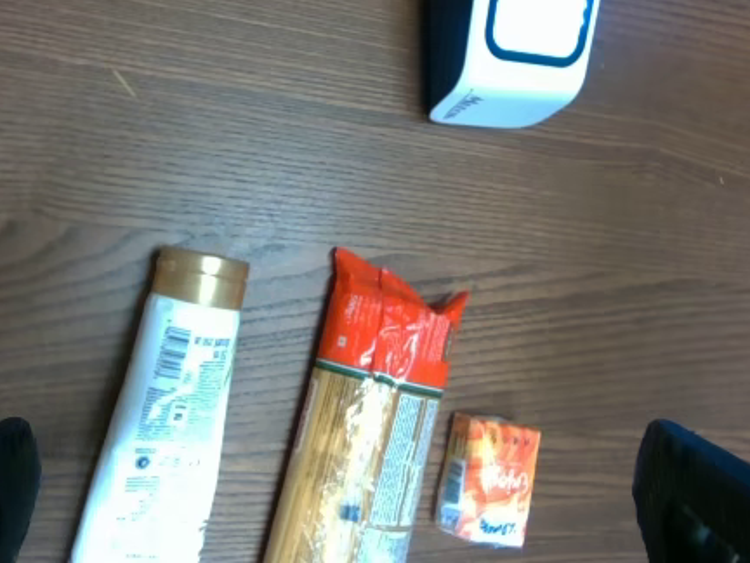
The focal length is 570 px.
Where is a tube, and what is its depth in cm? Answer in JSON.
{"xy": [150, 494], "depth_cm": 28.5}
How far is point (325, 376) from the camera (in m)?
0.33
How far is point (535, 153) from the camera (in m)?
0.41
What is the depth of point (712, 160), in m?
0.48
